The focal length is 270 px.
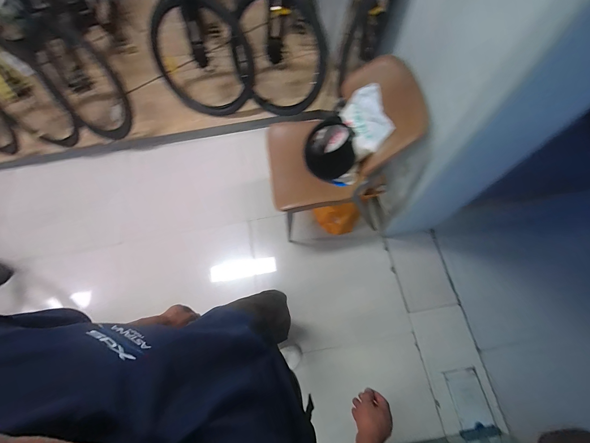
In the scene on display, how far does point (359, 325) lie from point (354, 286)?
7.75 inches

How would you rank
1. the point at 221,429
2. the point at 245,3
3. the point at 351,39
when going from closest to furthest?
the point at 221,429 < the point at 245,3 < the point at 351,39

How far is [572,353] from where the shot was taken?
119.8cm

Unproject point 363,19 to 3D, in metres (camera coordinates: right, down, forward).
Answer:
(0.366, -1.077, 1.441)

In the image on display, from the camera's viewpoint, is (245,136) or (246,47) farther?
(245,136)

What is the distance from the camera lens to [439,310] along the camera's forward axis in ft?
4.49

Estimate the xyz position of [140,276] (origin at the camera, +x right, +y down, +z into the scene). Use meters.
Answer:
(-0.863, 0.310, 1.507)

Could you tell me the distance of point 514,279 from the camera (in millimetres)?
1368

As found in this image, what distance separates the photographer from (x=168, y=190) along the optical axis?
5.641 ft

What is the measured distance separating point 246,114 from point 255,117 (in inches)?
2.22

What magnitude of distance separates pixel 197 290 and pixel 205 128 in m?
1.03

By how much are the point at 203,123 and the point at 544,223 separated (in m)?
1.99

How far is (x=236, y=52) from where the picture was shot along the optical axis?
4.684 ft

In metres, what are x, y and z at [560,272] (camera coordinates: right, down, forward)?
(1.269, 0.246, 1.289)

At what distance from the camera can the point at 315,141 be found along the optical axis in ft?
4.24

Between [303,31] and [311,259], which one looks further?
[303,31]

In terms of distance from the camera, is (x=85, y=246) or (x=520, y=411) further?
(x=85, y=246)

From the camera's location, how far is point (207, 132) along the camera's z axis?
1794 millimetres

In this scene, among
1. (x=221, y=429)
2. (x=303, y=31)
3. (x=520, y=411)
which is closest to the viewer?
(x=221, y=429)

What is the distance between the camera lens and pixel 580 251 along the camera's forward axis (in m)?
1.25

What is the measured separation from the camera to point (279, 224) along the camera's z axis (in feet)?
5.13

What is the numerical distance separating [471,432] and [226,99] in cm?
215.0

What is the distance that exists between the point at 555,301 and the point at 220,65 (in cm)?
212.6
